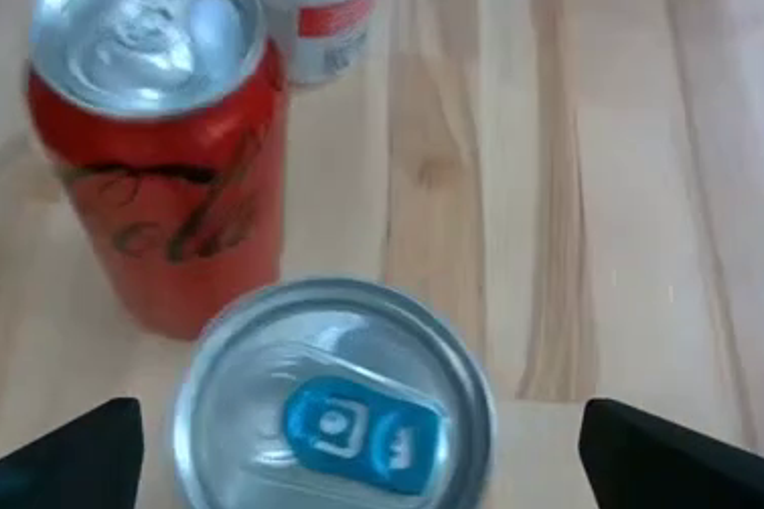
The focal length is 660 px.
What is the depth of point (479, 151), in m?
0.294
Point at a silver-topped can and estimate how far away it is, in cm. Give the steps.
Position in the image: (335, 414)
Edges: (189, 375), (481, 499)
Size in the image = √((481 − 189)² + (499 − 375)²) = 317 px
True size ≈ 5.0 cm
Depth = focal length × true size ÷ size in the image = 660 × 5.0 ÷ 317 = 10.4 cm
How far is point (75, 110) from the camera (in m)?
0.143
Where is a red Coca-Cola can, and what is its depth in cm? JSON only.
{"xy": [155, 71], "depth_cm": 14.7}
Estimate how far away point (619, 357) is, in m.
0.257
